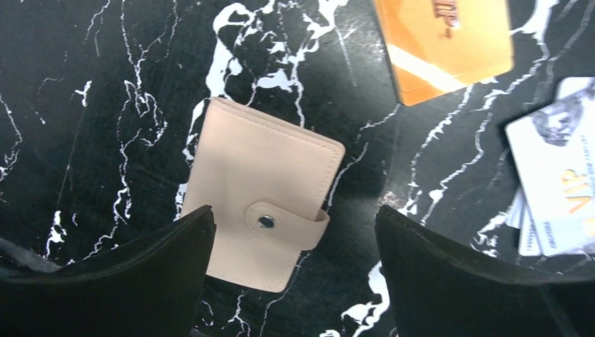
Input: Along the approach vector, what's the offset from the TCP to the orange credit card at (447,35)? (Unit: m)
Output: approx. 0.062 m
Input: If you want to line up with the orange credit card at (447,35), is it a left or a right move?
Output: right
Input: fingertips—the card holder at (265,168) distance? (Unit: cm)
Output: approx. 2.9 cm
